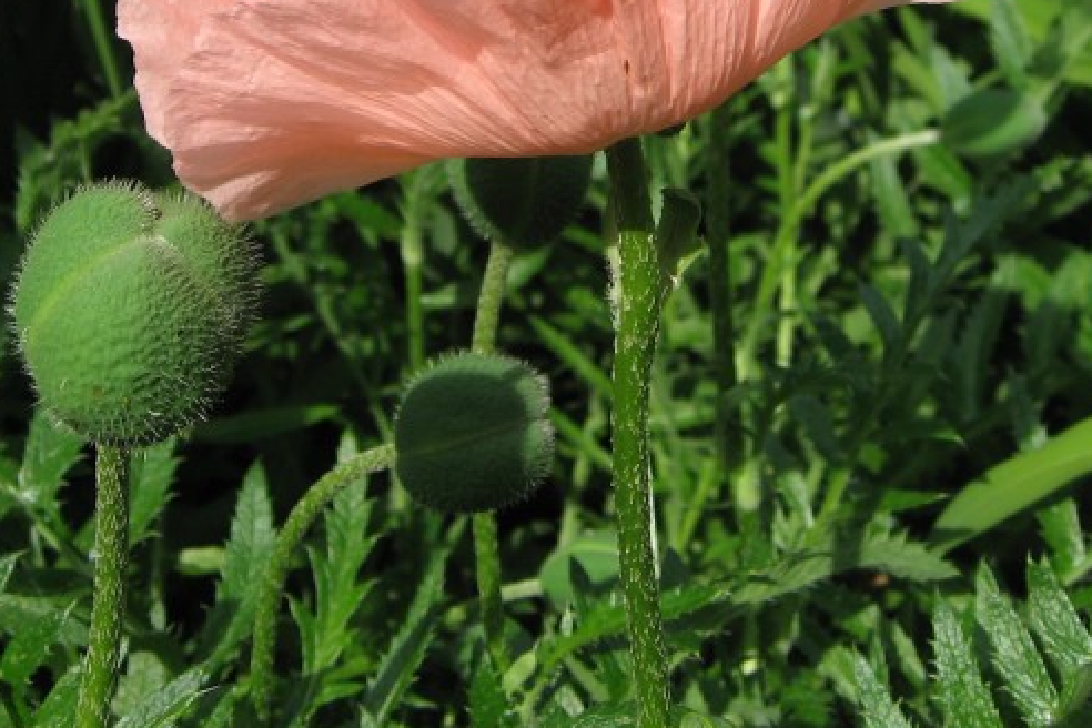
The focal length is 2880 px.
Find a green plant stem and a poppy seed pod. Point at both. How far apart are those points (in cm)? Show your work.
Green plant stem: at (631, 429), depth ~ 35.8 cm
Poppy seed pod: at (132, 311), depth ~ 37.9 cm
Gap in the image plane ~ 6.6 cm
Depth gap = 37.9 - 35.8 = 2.1 cm
Total distance = sqrt(gap in the image plane**2 + depth gap**2) = sqrt(6.6**2 + 2.1**2) = 6.9 cm
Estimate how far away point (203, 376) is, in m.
0.39
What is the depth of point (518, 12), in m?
0.34
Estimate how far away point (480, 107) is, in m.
0.35
